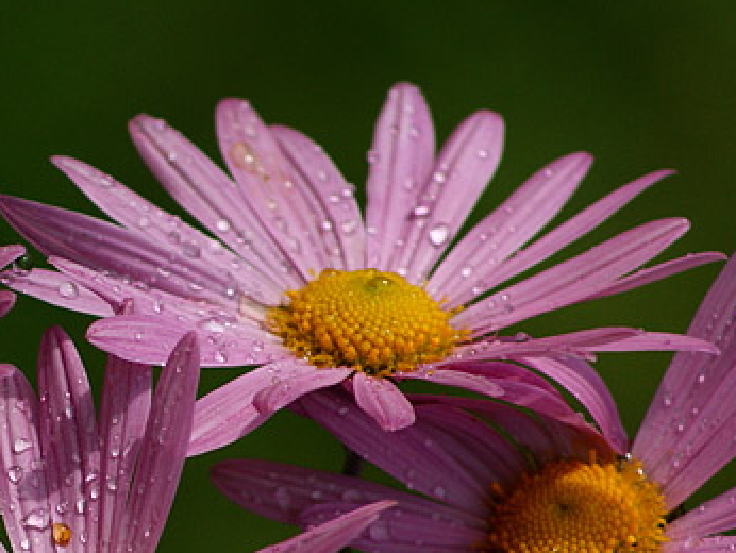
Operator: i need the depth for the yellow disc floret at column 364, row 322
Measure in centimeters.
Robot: 24.0 centimeters
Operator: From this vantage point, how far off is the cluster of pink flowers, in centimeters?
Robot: 22.8 centimeters
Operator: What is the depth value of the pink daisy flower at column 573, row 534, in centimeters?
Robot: 22.9 centimeters
